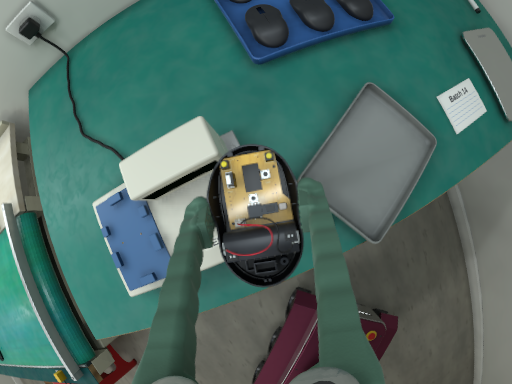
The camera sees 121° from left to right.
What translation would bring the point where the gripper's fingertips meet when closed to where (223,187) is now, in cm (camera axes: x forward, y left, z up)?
(0.3, 2.3, 1.2)

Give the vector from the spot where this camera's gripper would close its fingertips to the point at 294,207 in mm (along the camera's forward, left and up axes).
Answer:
(-1, -28, -2)

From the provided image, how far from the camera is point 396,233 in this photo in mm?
1049

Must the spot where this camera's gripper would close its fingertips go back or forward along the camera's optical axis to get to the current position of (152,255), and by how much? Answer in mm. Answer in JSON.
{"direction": "forward", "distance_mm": 126}

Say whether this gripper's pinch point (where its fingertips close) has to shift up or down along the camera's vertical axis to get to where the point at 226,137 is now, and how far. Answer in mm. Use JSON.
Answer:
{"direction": "up", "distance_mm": 88}

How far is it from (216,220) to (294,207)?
0.056 metres

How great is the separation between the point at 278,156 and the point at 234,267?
0.289ft

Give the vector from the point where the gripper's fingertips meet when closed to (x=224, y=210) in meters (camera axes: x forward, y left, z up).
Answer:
(0.007, 0.023, -0.005)

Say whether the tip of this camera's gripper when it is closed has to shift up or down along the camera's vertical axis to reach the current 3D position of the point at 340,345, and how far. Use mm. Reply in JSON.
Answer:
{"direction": "down", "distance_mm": 31}

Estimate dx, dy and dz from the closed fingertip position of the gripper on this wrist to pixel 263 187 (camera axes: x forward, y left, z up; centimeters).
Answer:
(0.0, -0.6, 1.2)

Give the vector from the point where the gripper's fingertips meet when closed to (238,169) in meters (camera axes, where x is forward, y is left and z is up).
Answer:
(0.002, 0.012, 0.025)

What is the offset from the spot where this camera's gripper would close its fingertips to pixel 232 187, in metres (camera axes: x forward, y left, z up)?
(-0.009, 0.015, 0.012)

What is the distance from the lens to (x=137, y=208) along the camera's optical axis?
0.995 feet

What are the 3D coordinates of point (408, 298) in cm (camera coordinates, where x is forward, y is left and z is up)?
(102.9, -81.1, -56.7)

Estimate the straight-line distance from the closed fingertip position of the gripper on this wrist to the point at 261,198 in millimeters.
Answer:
6

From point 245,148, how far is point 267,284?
10.1cm

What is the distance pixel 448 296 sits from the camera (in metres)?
1.005

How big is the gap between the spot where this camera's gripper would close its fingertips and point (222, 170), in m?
0.034

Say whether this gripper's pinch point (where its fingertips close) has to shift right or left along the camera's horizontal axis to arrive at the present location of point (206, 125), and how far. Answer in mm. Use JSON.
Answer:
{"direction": "left", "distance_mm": 50}

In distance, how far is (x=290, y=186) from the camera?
174 mm
